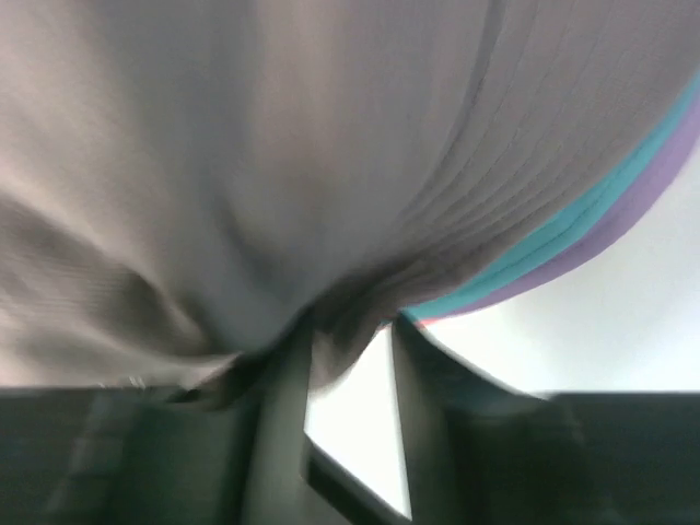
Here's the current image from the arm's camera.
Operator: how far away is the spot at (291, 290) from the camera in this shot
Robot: 0.114 m
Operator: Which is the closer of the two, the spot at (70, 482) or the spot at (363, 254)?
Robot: the spot at (70, 482)
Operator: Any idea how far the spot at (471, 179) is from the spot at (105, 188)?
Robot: 0.083 m
